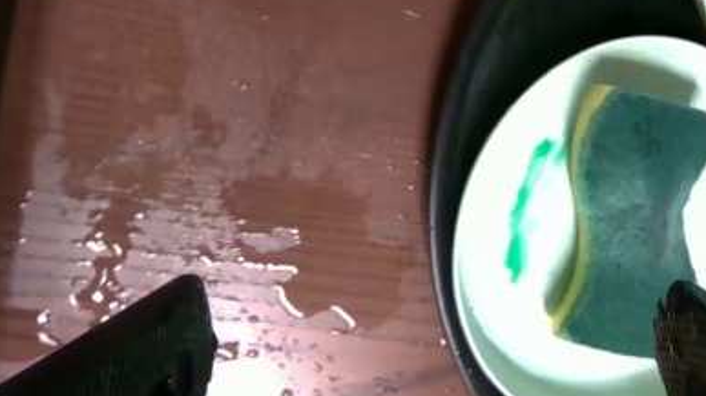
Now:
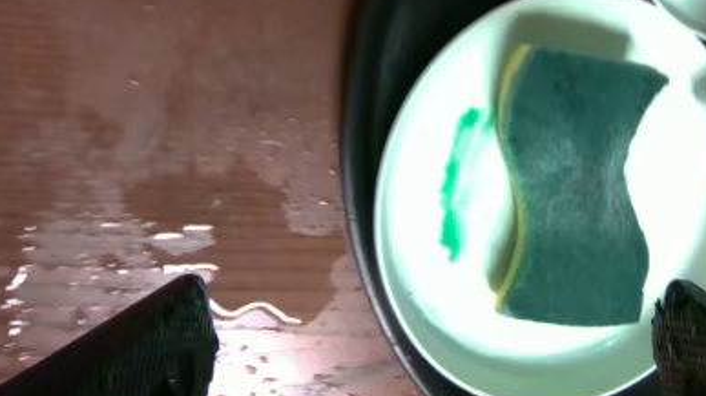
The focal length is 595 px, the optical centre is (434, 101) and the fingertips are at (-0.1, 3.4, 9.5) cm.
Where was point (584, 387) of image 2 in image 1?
out of view
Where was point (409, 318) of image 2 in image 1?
[472, 331]
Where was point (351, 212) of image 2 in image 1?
[432, 225]
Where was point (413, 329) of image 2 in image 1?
[475, 342]
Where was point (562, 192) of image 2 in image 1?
[628, 227]
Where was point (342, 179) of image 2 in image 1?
[425, 195]
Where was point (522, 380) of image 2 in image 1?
out of view
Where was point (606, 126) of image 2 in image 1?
[676, 170]
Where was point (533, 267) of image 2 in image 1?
[593, 296]
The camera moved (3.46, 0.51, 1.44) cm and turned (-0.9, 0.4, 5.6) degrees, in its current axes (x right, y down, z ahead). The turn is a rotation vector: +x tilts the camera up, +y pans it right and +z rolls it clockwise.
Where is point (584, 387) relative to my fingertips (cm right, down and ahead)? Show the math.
Same point in image 1: out of view, so can't triangulate
Estimated depth ~ 27.1 cm
Right of the camera ~ 6.9 cm
Down from the camera ~ 13.2 cm
Offset = (right, down, depth) - fingertips = (6.9, 13.2, 27.1) - (-0.1, 3.4, 9.5) = (7.0, 9.8, 17.6) cm
Between the fingers? no
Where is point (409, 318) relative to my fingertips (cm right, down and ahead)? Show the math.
Same point in image 1: (472, 331)
Lens distortion: small
Without the rotation = (472, 331) rotated by (0.9, -0.4, -5.6) degrees = (489, 316)
Shift in x = 489 - 409 = 80 px
Pixels from centre = 489 - 434 = 55 px
Depth = (focal length * move right - pixels from centre * move ahead) / shift = (595 * 3.46 - 55 * 1.44) / 80 = (2058.7 - 79.2) / 80 = 1979.5 / 80 = 24.7 cm
Right of the camera = (x - centre x) * depth / focal length = (409 - 434) * 24.7 / 595 = -1.0 cm
Down from the camera = (y - centre y) * depth / focal length = (318 - 101) * 24.7 / 595 = 9.0 cm
Offset = (right, down, depth) - fingertips = (-1.0, 9.0, 24.7) - (-0.1, 3.4, 9.5) = (-0.9, 5.6, 15.2) cm
Between the fingers? no
